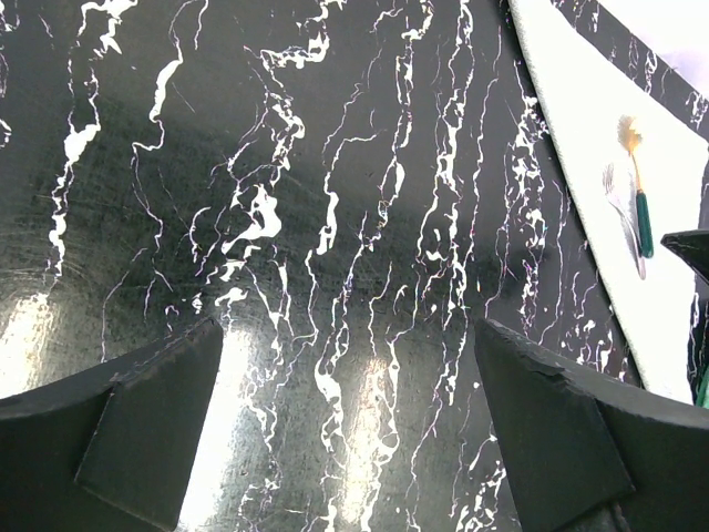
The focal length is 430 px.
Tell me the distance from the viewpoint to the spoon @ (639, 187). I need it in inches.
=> 22.6 inches from the camera.
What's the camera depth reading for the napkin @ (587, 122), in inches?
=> 20.6 inches from the camera.
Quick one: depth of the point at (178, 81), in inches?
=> Somewhere near 11.7 inches.
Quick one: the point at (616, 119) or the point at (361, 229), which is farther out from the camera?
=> That would be the point at (616, 119).
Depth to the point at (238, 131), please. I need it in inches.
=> Roughly 12.5 inches from the viewpoint.
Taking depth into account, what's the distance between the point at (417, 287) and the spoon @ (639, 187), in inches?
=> Looks like 15.6 inches.
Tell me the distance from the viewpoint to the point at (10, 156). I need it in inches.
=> It's roughly 9.8 inches from the lens.
